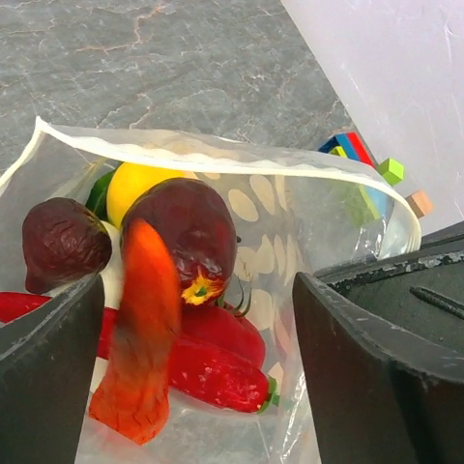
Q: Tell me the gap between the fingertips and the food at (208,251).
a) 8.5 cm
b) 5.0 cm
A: a) 8.5 cm
